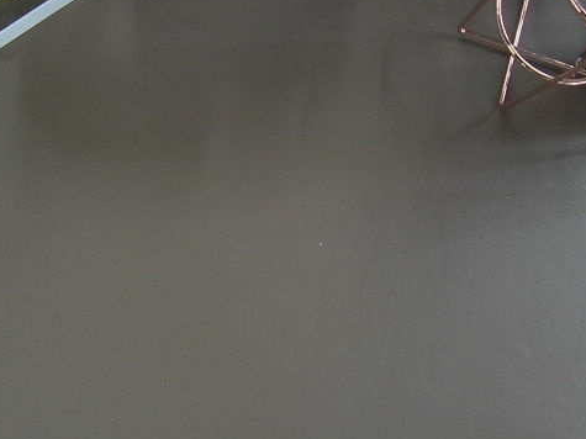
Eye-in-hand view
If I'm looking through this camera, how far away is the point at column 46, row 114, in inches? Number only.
13.8
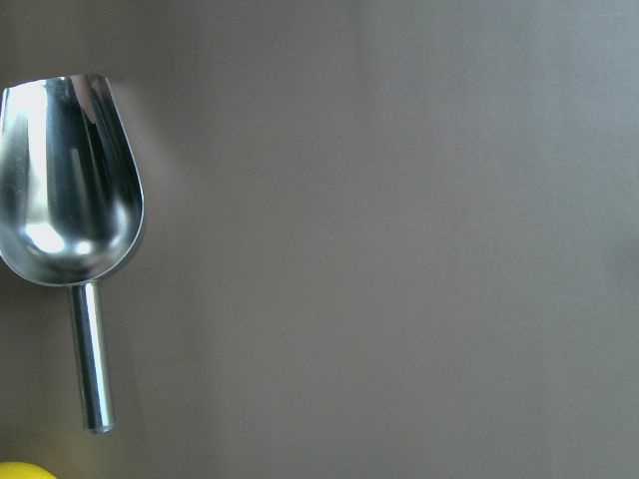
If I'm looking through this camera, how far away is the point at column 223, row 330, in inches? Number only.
13.6
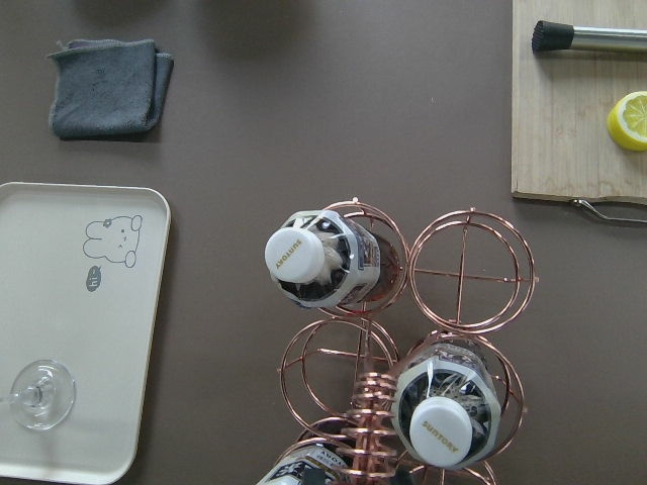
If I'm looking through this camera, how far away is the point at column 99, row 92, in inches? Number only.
22.0
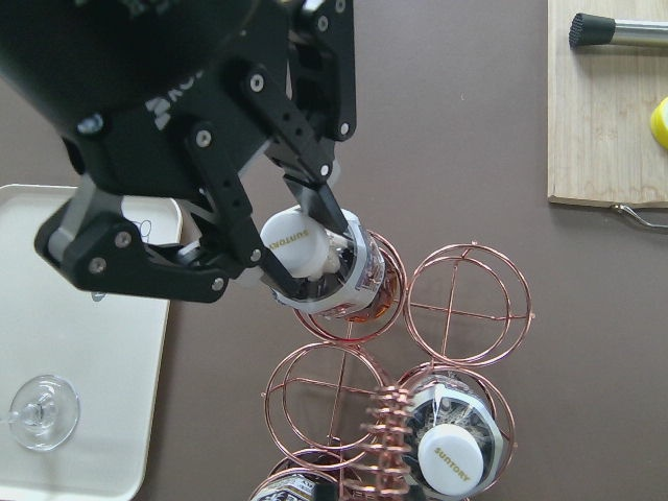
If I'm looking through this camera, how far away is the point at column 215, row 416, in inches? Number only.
18.0
